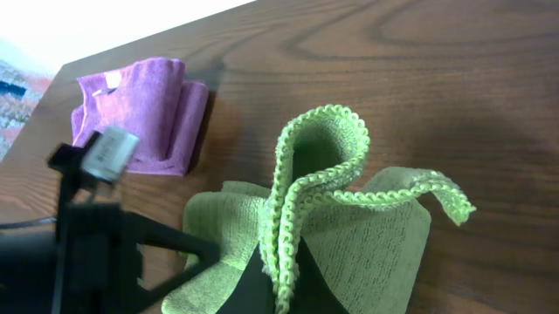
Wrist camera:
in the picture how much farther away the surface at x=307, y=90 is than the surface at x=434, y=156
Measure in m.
0.084 metres
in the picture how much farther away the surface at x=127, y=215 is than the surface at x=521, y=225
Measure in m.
0.027 metres
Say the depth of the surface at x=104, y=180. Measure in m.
0.188 metres
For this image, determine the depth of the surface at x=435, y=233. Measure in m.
0.172 metres
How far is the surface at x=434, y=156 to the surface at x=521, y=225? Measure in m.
0.059 metres
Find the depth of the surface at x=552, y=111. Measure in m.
0.168 metres
